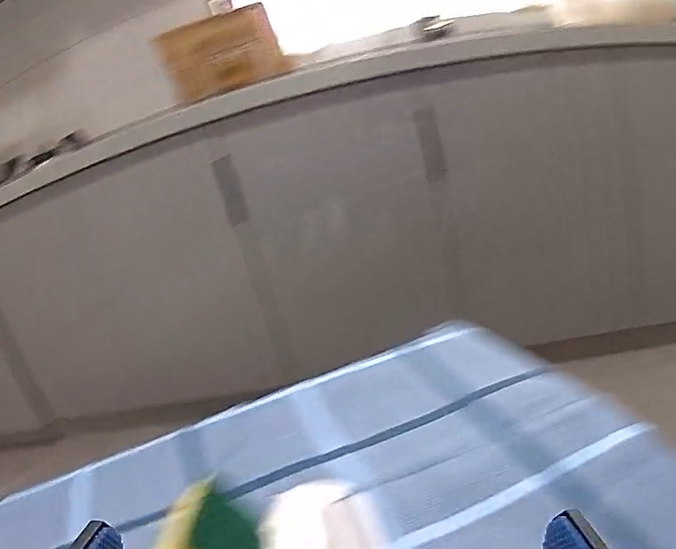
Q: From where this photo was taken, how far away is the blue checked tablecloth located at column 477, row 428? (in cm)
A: Around 37.2cm.
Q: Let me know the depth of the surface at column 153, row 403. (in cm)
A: Depth: 141.0cm.
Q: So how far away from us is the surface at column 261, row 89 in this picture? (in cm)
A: The depth is 108.5cm.
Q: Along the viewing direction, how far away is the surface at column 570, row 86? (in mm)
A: About 1016mm.
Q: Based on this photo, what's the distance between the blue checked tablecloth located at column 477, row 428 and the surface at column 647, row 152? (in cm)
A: Straight line: 95.5cm.
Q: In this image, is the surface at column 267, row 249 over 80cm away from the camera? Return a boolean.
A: true
